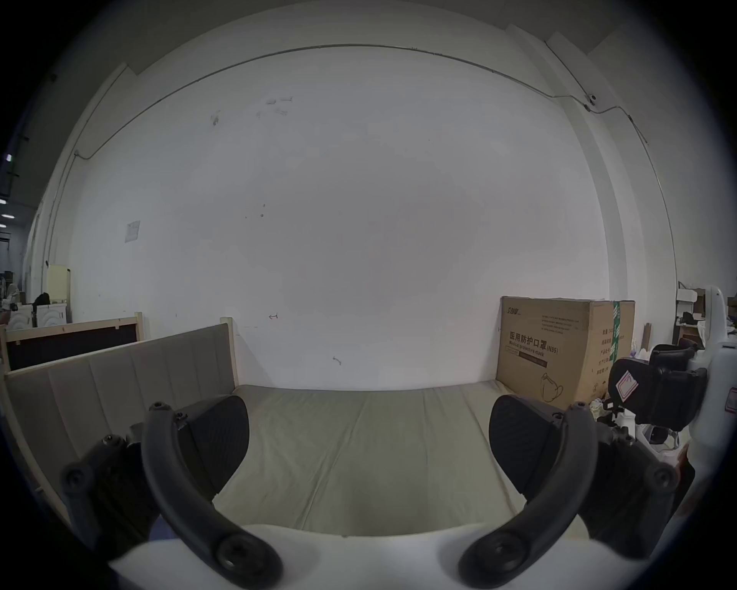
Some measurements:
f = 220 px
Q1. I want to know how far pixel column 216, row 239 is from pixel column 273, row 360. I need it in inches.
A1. 30.0 inches

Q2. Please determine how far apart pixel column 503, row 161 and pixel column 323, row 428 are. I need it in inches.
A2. 70.2 inches

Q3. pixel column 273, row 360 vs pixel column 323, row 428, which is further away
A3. Pixel column 273, row 360

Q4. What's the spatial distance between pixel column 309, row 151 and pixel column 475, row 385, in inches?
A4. 63.4 inches

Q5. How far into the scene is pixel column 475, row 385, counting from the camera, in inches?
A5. 41.3 inches

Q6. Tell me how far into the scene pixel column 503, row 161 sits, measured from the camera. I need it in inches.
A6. 42.8 inches

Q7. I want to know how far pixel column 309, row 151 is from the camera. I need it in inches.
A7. 41.1 inches

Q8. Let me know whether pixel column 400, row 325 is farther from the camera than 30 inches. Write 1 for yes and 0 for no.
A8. 1

